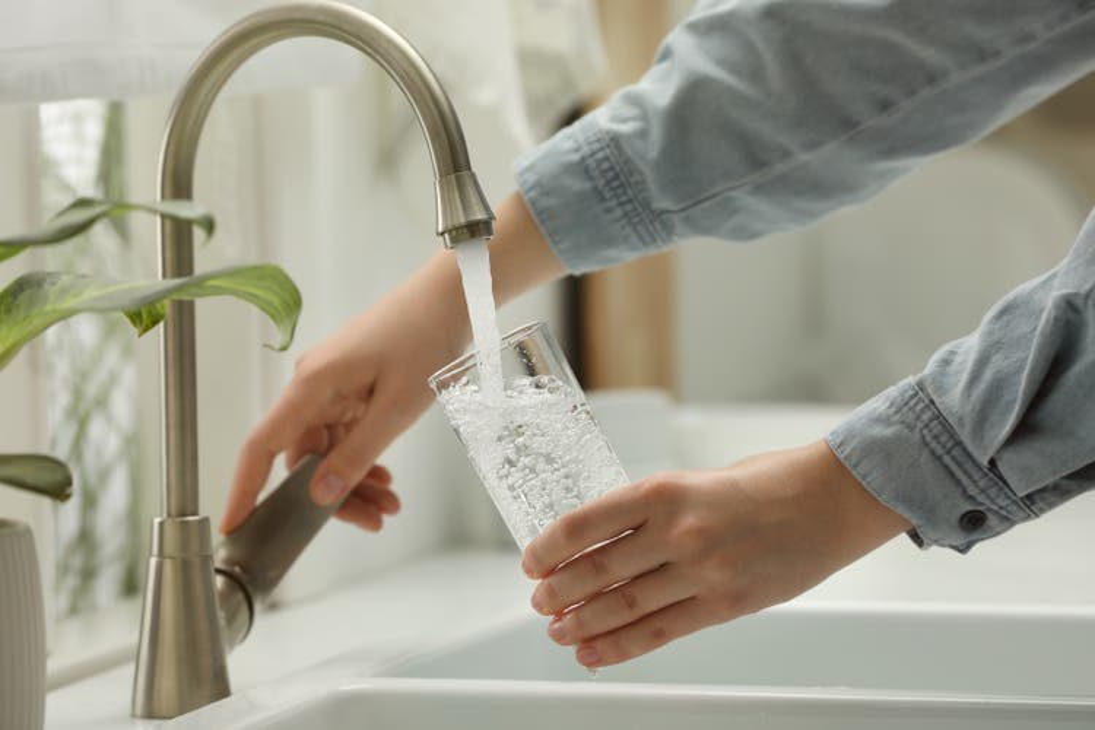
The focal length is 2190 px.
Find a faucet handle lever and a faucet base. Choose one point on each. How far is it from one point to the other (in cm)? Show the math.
Faucet handle lever: at (273, 533), depth ≈ 126.3 cm
Faucet base: at (180, 624), depth ≈ 114.2 cm
Gap in the image plane ≈ 5.1 cm
Depth gap = 126.3 − 114.2 = 12.1 cm
Total distance = √(gap in the image plane² + depth gap²) = √(5.1² + 12.1²) = 13.1 cm
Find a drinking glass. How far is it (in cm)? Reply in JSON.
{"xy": [529, 432], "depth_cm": 106.3}
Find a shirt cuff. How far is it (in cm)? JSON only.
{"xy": [924, 470], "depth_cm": 105.7}
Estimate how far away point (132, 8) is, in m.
1.167
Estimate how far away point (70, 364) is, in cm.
155.8
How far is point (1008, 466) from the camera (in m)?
1.043
